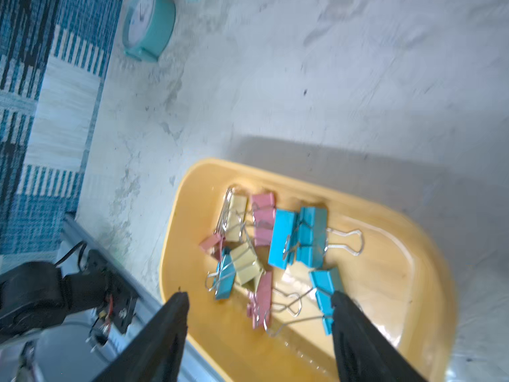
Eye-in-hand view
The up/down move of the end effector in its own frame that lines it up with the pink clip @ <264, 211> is 2 inches down.
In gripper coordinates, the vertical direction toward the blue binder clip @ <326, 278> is down.
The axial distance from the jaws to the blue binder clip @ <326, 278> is 3 inches.
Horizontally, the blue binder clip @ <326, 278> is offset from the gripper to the right.
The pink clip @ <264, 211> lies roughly 6 inches from the fingertips.
